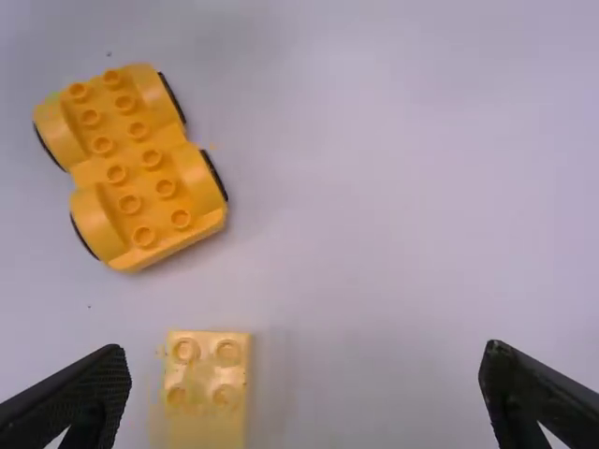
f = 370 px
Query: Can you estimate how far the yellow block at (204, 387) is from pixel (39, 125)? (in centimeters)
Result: Approx. 12.6 cm
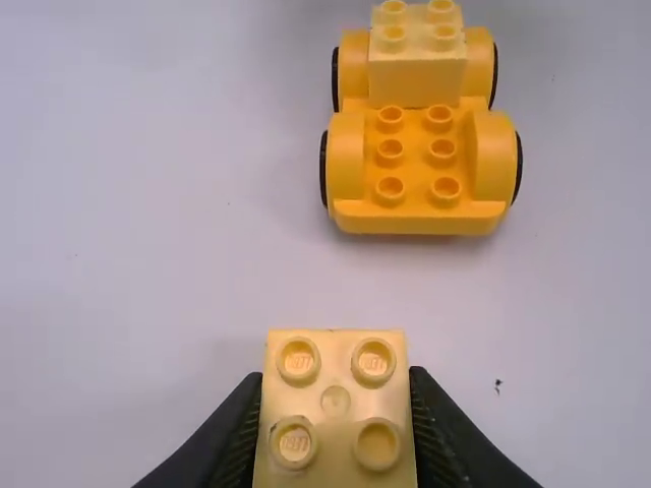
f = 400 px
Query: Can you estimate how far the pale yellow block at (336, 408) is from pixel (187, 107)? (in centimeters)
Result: Approx. 15.8 cm
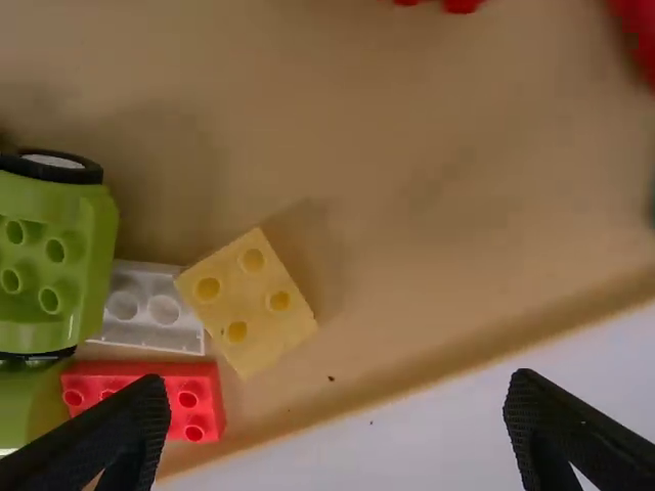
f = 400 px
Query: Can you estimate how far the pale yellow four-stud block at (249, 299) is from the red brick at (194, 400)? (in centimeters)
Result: Approx. 6.3 cm
